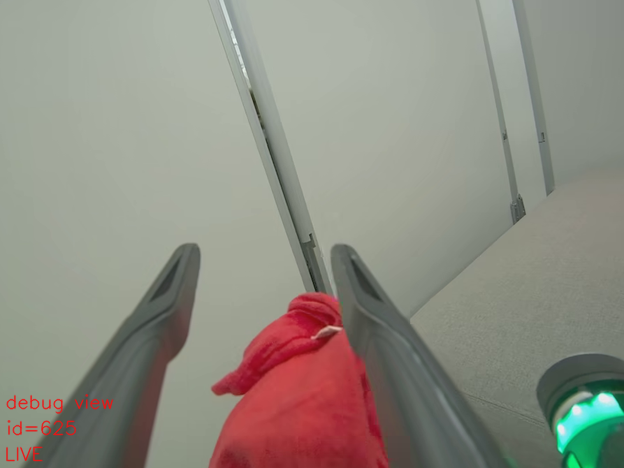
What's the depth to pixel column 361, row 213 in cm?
It's about 92.1 centimeters away.
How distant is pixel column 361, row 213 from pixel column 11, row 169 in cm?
Roughly 74.1 centimeters in a straight line.
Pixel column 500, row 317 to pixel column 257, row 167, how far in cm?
51.8 centimeters or so.
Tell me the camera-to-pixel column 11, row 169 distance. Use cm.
44.5 centimeters or so.
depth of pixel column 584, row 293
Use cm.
56.2 centimeters.
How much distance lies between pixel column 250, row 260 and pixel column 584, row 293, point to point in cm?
About 57.0 centimeters, straight-line.
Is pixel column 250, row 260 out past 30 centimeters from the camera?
Yep
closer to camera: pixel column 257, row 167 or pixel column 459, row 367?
Pretty sure it's pixel column 459, row 367.
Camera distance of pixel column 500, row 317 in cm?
The camera is 57.5 centimeters from pixel column 500, row 317.
